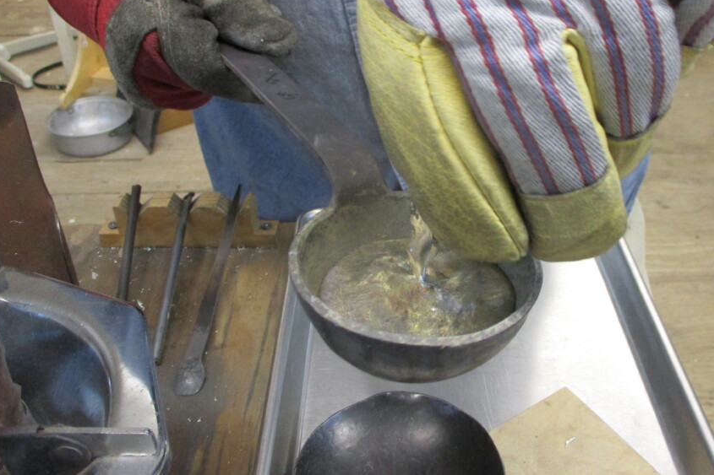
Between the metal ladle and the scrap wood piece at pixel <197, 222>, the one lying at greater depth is the scrap wood piece.
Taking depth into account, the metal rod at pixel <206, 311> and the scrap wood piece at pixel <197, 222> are three inches apart.
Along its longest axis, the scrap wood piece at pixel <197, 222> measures five inches.
